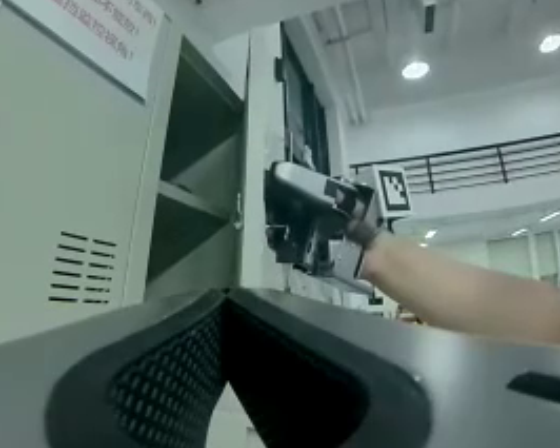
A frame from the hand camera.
Find the distance between the point at [441, 192] and the camera.
654.2 centimetres
How far away does the point at [354, 76] sit from the point where this was shot?
559.1 centimetres
Estimate the true distance between the point at [135, 137] and the point at [340, 106].
648.5 centimetres
If I drew a straight line from the point at [36, 291] to the point at [81, 263], how long would it be?
4.9 centimetres
In this image, which is closer: the point at [135, 137] or the point at [36, 291]?
the point at [36, 291]
